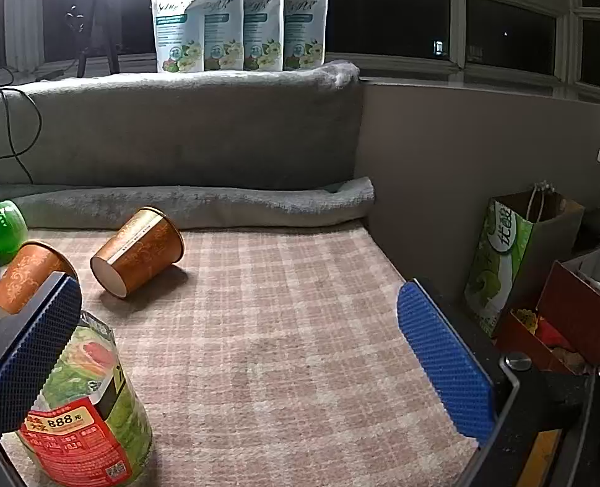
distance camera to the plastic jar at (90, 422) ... 15 cm.
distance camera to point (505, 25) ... 126 cm.
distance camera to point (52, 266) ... 30 cm.
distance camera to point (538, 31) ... 130 cm.
